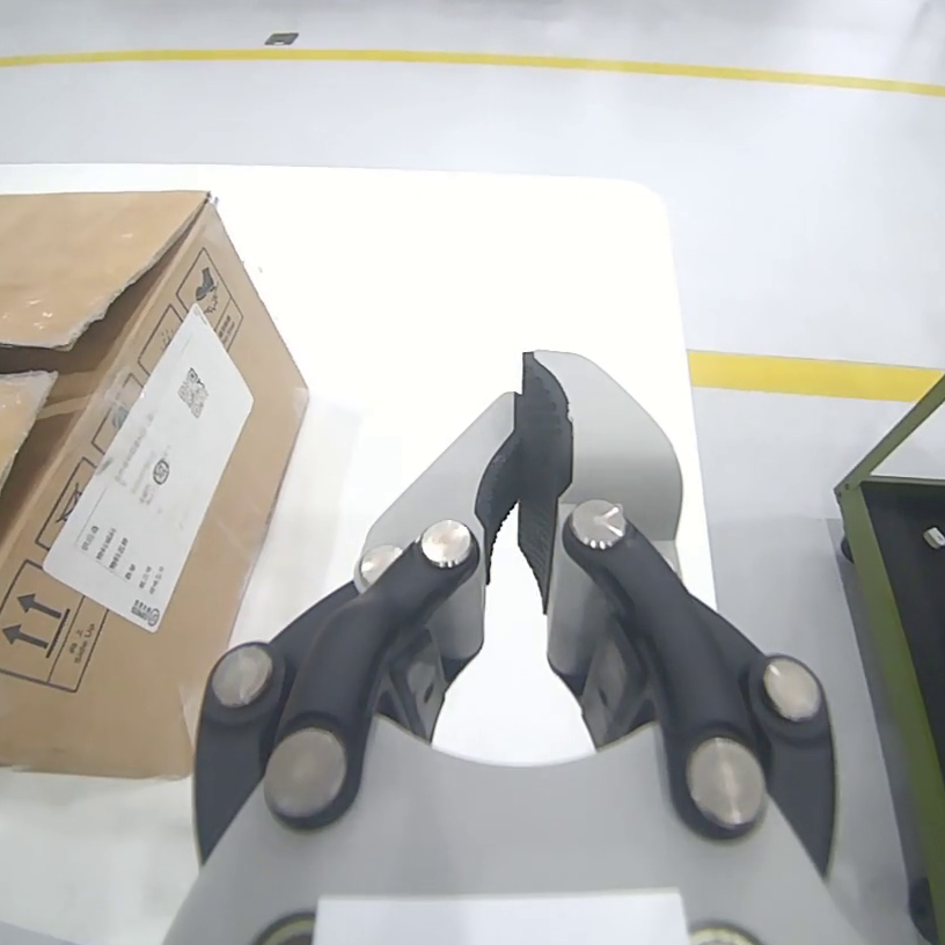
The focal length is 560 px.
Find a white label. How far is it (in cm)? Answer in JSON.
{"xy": [125, 539], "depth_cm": 21.5}
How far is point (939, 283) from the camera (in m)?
1.337
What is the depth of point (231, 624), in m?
0.295
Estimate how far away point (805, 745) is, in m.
0.061
